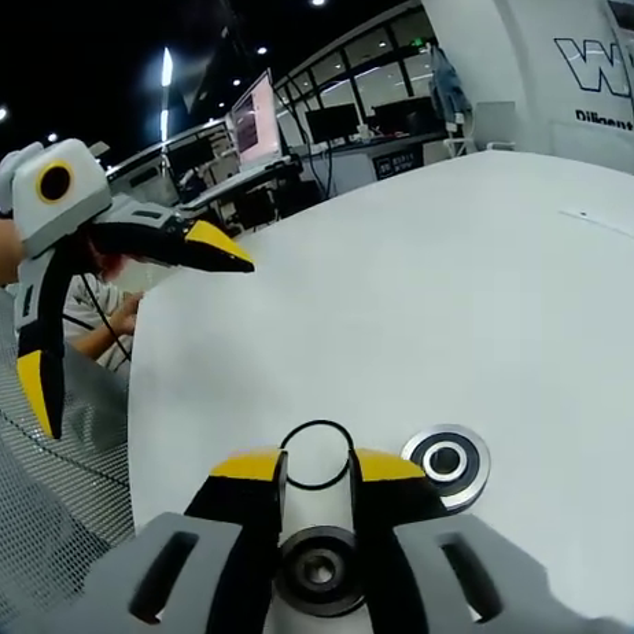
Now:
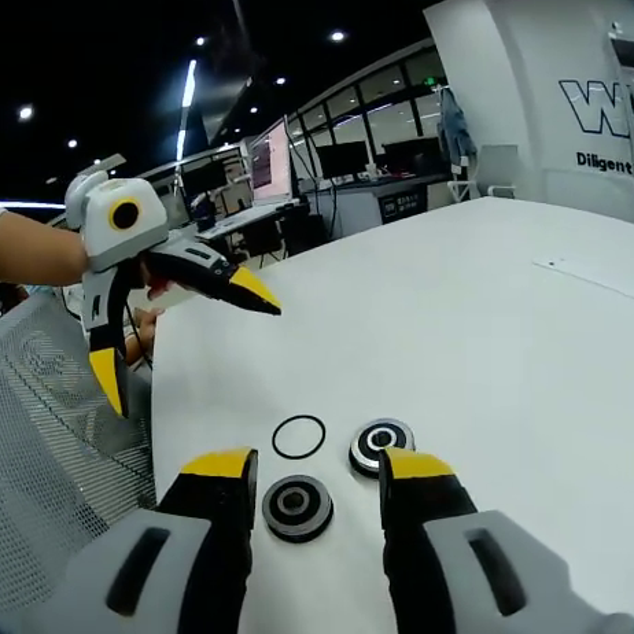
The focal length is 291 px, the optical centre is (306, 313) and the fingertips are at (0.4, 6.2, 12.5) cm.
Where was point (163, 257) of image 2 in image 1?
[109, 226]
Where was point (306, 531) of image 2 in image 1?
[336, 611]
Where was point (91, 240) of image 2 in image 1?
[21, 221]
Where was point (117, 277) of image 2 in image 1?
[54, 261]
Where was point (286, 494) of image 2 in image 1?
[309, 560]
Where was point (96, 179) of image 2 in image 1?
[29, 152]
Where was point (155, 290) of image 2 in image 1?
[110, 270]
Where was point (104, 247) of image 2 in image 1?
[36, 226]
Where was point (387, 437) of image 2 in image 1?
[453, 453]
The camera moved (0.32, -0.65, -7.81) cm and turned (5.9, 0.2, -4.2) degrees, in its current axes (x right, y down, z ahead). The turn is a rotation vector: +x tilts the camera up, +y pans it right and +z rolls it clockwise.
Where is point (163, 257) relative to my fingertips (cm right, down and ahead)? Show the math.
In image 1: (109, 226)
Lens distortion: too large to triangulate
Estimated depth ≈ 22.9 cm
Right of the camera ≈ -12.4 cm
Down from the camera ≈ -4.9 cm
Offset = (right, down, depth) - fingertips = (-12.4, -4.9, 22.9) - (0.4, 6.2, 12.5) = (-12.8, -11.1, 10.4) cm
Would the fingertips close on that exact spot? no
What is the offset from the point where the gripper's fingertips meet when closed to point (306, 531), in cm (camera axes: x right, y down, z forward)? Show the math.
In image 1: (336, 611)
Lens distortion: too large to triangulate
Estimated depth ≈ 13.0 cm
Right of the camera ≈ 0.0 cm
Down from the camera ≈ 12.3 cm
Offset = (right, down, depth) - fingertips = (0.0, 12.3, 13.0) - (0.4, 6.2, 12.5) = (-0.4, 6.1, 0.5) cm
Would the fingertips close on that exact spot? no
